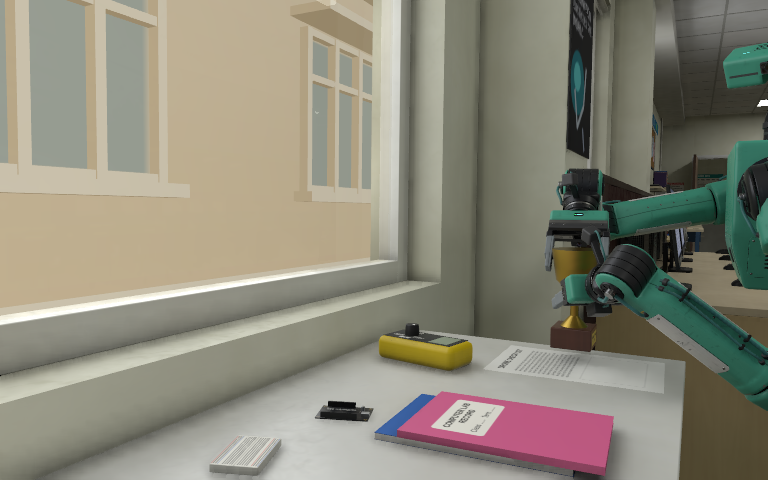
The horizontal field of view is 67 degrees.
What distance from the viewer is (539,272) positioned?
1740 mm

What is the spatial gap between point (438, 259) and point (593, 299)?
62.8 cm

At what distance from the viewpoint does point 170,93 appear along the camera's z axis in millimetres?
3975

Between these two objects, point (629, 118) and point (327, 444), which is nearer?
point (327, 444)

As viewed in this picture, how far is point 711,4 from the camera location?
16.494 feet

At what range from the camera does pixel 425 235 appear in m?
1.604

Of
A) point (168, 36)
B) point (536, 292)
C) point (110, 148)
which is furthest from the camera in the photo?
point (168, 36)

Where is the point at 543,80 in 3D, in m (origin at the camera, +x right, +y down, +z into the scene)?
(0.468, -0.468, 1.712)

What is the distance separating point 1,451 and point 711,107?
446.48 inches

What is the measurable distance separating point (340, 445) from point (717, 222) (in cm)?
123.7

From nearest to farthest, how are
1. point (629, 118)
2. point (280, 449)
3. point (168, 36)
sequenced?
point (280, 449) → point (168, 36) → point (629, 118)

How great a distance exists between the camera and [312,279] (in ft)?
4.026

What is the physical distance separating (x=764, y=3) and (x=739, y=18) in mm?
393

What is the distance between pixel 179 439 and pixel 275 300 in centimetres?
42.0

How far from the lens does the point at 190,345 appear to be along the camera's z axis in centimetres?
83.8

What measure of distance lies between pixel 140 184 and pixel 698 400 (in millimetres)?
3124

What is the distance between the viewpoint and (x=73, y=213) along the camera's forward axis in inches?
133.29

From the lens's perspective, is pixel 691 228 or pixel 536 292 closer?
pixel 536 292

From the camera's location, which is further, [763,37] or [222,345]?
[763,37]

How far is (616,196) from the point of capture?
2382mm

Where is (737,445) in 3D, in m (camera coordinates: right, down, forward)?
(1.095, 0.637, 1.806)

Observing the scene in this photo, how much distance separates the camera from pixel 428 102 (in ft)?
5.196

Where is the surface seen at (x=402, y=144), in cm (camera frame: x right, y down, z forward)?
(5.0, -25.9, 157.9)
